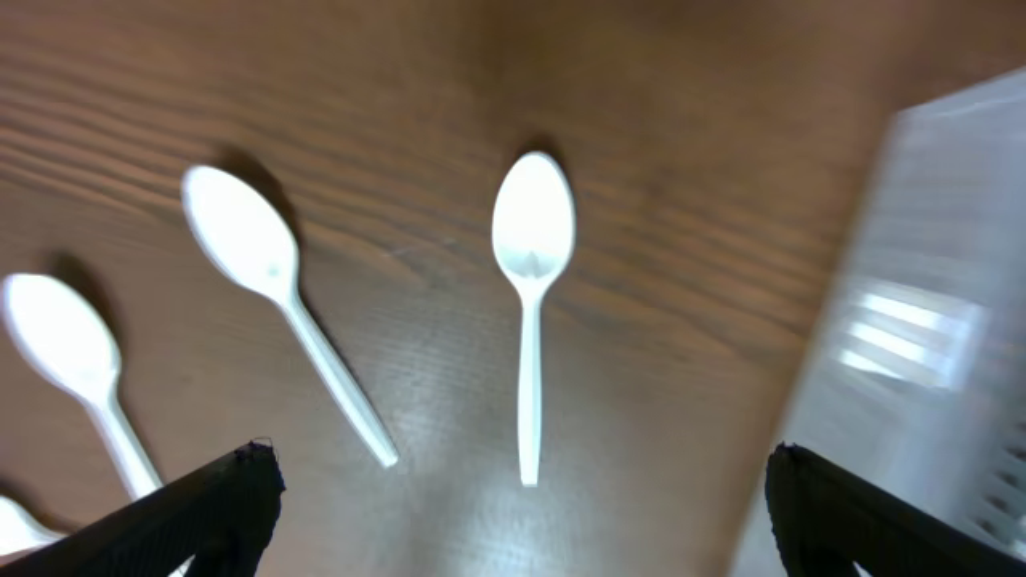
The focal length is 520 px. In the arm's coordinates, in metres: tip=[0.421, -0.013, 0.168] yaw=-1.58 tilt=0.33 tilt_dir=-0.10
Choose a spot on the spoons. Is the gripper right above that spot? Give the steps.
Spoons: pixel (533, 274)
Where the gripper would land: (506, 314)
Offset right in the image: about 0.013 m
Offset up in the image: about 0.020 m
Image right, in the arm's axes = (cos(yaw), sin(yaw)) = (cos(-1.58), sin(-1.58)) = (-0.009, -1.000)
Image up, in the arm's axes = (-sin(yaw), cos(yaw)) = (1.000, -0.009)
Move = offset right * image right + offset up * image up = 0.013 * (-0.009, -1.000) + 0.020 * (1.000, -0.009) = (0.020, -0.013) m
Target = tip + move = (0.421, -0.013) + (0.020, -0.013) = (0.441, -0.026) m
Distance to move = sqrt(0.020^2 + (-0.013)^2) = 0.024 m
Lined up (within 0.02 m)? 0.024 >= 0.02, so no
